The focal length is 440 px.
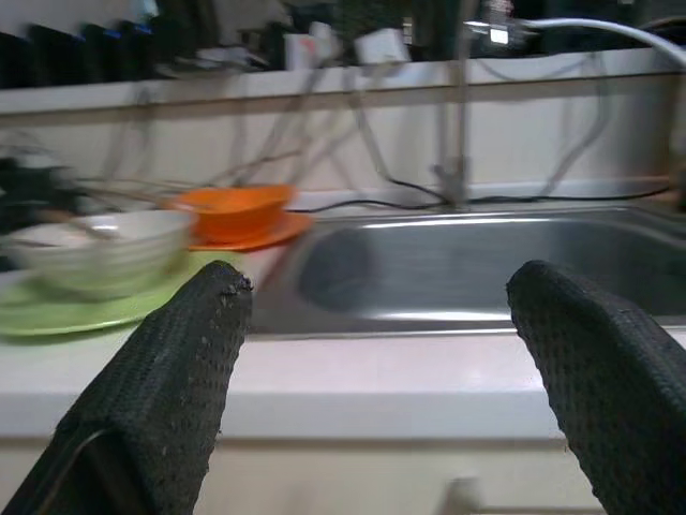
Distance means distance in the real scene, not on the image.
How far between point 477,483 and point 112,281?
343 millimetres

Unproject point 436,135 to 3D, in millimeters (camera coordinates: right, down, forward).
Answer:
(159, -211, 735)

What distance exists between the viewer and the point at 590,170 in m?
0.734

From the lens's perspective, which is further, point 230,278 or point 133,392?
point 230,278

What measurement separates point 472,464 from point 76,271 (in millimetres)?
350

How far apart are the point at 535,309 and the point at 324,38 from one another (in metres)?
0.708

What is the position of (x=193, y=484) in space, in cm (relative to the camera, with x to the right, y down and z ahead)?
(-2.5, 3.8, 7.2)

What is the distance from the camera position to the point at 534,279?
0.298 feet

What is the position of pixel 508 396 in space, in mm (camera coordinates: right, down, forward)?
(98, 81, 254)

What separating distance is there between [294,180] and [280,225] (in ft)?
0.626

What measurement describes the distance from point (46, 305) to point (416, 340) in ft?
1.138

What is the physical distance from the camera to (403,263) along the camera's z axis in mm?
693

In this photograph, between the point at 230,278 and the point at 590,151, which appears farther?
the point at 590,151

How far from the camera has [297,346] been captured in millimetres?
321

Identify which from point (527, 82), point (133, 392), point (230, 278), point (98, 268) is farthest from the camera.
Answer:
point (527, 82)

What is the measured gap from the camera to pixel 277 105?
73.1 centimetres

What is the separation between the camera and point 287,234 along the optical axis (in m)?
0.592

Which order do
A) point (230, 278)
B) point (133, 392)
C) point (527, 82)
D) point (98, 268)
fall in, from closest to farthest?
point (133, 392)
point (230, 278)
point (98, 268)
point (527, 82)

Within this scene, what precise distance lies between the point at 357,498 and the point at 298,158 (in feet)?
1.902

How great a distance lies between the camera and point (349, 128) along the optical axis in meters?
0.743

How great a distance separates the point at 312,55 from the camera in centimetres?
72.3

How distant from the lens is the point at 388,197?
0.765m
